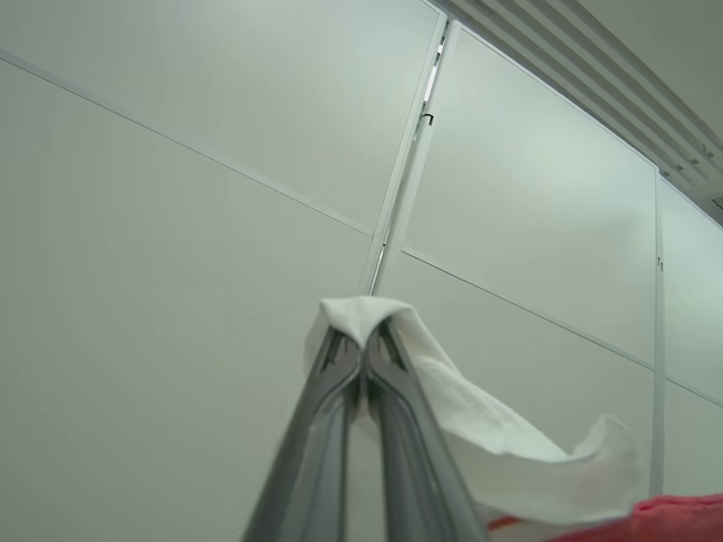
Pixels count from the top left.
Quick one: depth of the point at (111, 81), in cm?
54.0 cm
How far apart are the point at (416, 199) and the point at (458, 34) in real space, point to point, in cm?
41.1 cm
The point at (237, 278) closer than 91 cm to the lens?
yes
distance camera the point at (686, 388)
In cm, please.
80.2 cm
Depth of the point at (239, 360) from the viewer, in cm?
49.1 cm
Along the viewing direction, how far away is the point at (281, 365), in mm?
507 mm
